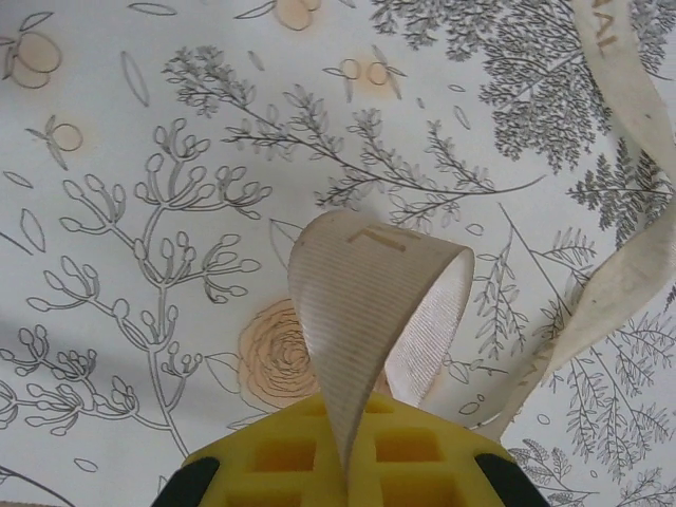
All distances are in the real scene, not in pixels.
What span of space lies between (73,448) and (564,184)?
188 millimetres

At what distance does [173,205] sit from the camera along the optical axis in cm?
11.6

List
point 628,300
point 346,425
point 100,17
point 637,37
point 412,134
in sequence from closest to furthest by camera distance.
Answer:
point 346,425 → point 100,17 → point 412,134 → point 637,37 → point 628,300

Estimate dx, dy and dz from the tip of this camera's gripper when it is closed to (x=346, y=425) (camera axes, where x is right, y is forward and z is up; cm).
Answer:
(0.0, -2.8, 0.8)

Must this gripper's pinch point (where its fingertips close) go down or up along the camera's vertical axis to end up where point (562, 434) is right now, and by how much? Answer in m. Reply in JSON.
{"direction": "down", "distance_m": 0.044}

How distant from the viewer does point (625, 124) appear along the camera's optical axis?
0.162m

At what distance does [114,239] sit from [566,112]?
0.160 metres

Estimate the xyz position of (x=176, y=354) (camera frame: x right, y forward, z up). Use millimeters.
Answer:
(-49, 123, -30)

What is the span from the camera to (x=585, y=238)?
0.543 feet

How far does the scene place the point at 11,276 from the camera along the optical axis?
0.106 m

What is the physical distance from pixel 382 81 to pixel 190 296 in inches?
3.48

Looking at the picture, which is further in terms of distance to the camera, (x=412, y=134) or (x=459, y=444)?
(x=412, y=134)

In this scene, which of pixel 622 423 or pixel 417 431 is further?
pixel 622 423

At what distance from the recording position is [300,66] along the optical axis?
121 mm

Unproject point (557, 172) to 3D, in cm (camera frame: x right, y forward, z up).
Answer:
(8.2, 15.6, 3.1)

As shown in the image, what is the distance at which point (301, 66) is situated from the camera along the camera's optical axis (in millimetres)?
121

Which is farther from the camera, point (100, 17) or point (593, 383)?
point (593, 383)

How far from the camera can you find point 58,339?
0.112m

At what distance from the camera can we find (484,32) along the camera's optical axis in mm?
137

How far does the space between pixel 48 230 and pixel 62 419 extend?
54 mm

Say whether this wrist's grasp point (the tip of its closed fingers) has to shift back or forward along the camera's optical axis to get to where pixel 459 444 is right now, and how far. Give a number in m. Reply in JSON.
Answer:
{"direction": "back", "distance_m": 0.028}

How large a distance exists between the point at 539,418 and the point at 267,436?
0.147 metres

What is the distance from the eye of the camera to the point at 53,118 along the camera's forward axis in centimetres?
10.4

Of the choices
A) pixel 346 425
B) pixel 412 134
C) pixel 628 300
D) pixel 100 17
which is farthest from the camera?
pixel 628 300

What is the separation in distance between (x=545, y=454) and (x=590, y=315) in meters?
0.064

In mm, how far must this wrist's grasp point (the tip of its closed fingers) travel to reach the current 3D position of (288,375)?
46

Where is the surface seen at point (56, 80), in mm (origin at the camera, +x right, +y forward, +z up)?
(-72, 103, 43)
